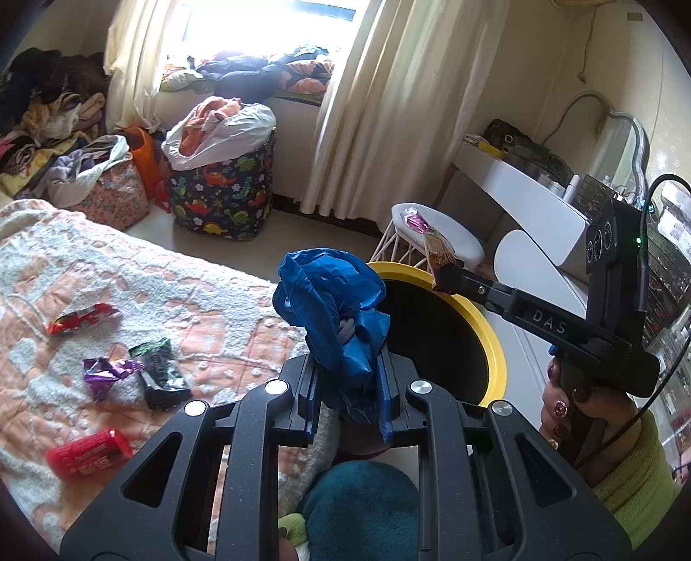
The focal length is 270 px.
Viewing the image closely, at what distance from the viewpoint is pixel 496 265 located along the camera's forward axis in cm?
73.9

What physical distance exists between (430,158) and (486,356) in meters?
1.066

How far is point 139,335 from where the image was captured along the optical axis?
217mm

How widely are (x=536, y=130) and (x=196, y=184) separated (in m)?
1.762

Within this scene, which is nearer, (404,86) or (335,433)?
(335,433)

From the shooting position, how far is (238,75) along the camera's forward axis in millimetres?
977

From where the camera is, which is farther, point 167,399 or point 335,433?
point 335,433

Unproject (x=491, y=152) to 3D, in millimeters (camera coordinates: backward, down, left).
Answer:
(-976, -553, -658)

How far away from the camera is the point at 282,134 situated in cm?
119.3

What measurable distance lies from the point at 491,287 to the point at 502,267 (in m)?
0.676

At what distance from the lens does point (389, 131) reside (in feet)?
3.655

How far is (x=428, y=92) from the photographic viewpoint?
3.102 feet

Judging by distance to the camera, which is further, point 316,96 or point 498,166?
point 316,96

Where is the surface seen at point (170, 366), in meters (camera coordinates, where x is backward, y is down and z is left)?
(-0.202, 0.087, 0.166)

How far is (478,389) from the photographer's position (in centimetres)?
31.7

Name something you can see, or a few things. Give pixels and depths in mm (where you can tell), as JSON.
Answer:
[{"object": "crumpled blue plastic bag", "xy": [333, 302]}, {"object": "white desk", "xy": [518, 186], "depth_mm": 676}, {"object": "stuffed toy", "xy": [359, 509]}, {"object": "yellow-rimmed black bin", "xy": [488, 345], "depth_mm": 353}, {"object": "orange-white bedspread", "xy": [151, 281], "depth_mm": 272}, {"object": "dinosaur-print laundry basket", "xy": [225, 190], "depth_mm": 964}]

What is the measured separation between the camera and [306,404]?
0.243 feet

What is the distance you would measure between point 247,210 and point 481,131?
1228 mm
